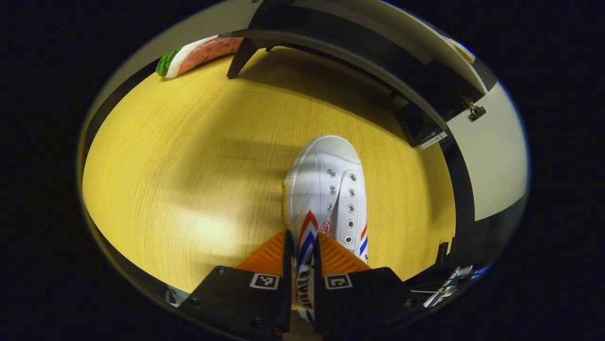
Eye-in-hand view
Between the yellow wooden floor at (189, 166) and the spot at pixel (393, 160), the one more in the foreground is the yellow wooden floor at (189, 166).
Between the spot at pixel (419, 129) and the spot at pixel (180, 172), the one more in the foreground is the spot at pixel (180, 172).
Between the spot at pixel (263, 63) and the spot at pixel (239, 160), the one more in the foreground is the spot at pixel (239, 160).
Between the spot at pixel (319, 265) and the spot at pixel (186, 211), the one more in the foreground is the spot at pixel (319, 265).
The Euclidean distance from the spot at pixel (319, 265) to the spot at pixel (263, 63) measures 41.9 cm.
